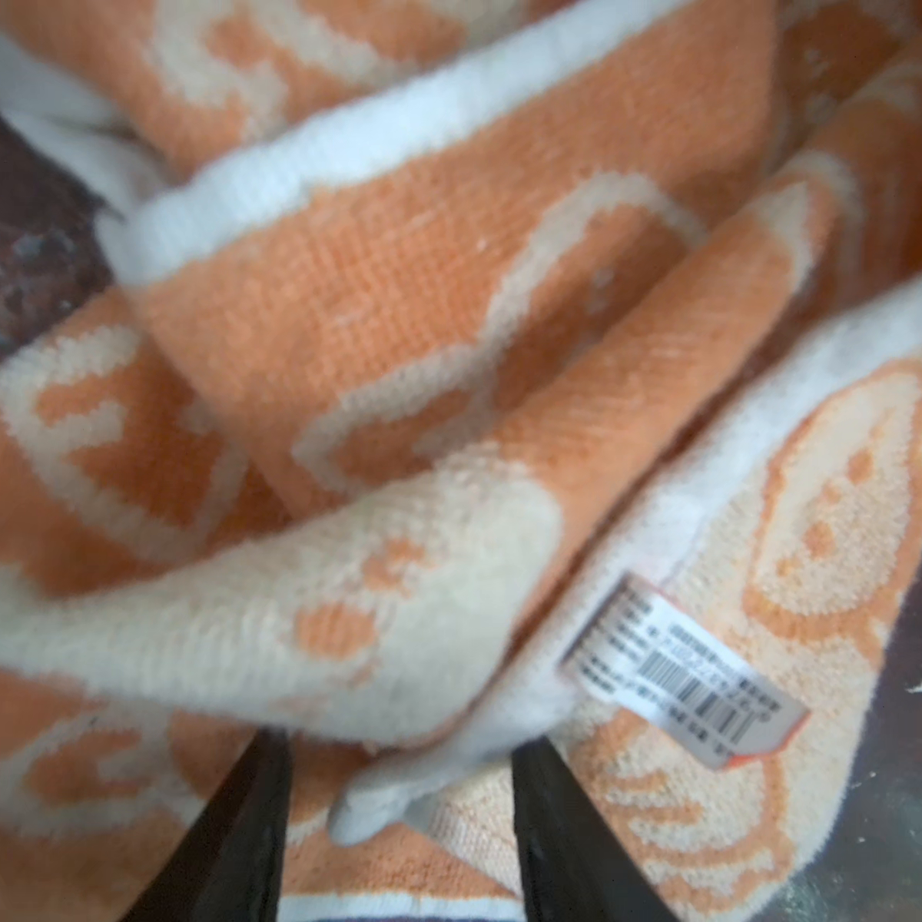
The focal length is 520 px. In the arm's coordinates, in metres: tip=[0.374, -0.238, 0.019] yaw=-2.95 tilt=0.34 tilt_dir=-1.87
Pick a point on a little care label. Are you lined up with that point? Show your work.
Little care label: pixel (645, 661)
Spot straight below the gripper: (391, 721)
Gap right in the image ≈ 0.030 m
Gap up in the image ≈ 0.029 m
Image right, in the arm's axes = (cos(yaw), sin(yaw)) = (cos(-2.95), sin(-2.95)) = (-0.982, -0.190)
Image up, in the arm's axes = (-sin(yaw), cos(yaw)) = (0.190, -0.982)
Move = gap right · image right + gap up · image up = 0.030 · (-0.982, -0.190) + 0.029 · (0.190, -0.982) = (-0.024, -0.034) m
Target = tip + move = (0.374, -0.238) + (-0.024, -0.034) = (0.350, -0.272) m
Length of the move = √((-0.024)² + (-0.034)²) = 0.042 m
Lined up (within 0.02 m)? 0.042 ≥ 0.02, so no
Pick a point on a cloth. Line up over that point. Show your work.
Cloth: pixel (557, 302)
Spot straight below the gripper: (391, 721)
Gap right in the image ≈ 0.015 m
Gap up in the image ≈ 0.073 m
Image right, in the arm's axes = (cos(yaw), sin(yaw)) = (cos(-2.95), sin(-2.95)) = (-0.982, -0.190)
Image up, in the arm's axes = (-sin(yaw), cos(yaw)) = (0.190, -0.982)
Move = gap right · image right + gap up · image up = 0.015 · (-0.982, -0.190) + 0.073 · (0.190, -0.982) = (-0.001, -0.075) m
Target = tip + move = (0.374, -0.238) + (-0.001, -0.075) = (0.373, -0.313) m
Length of the move = √((-0.001)² + (-0.075)²) = 0.075 m
Lined up to begin with (within 0.02 m)? 0.075 ≥ 0.02, so no
